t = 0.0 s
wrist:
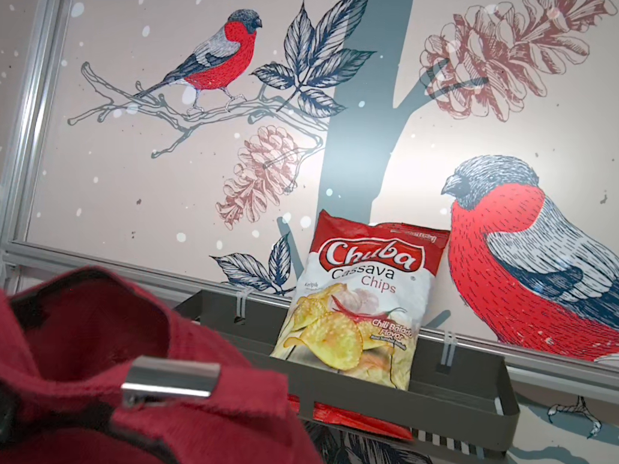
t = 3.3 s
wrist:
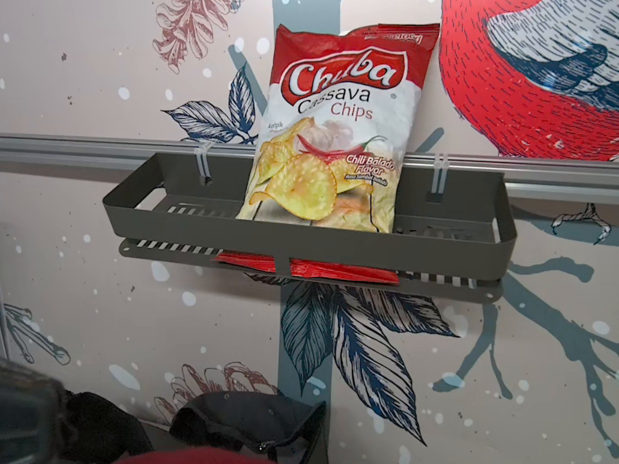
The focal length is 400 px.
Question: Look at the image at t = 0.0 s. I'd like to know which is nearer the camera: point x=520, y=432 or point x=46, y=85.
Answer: point x=520, y=432

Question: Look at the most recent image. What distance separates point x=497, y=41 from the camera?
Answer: 18.1 inches

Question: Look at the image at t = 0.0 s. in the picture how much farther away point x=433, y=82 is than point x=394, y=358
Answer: 6.8 inches

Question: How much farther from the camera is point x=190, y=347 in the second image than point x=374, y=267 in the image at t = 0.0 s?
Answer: 5.7 inches

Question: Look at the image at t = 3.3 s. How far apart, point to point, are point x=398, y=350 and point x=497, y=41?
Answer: 14.7 inches

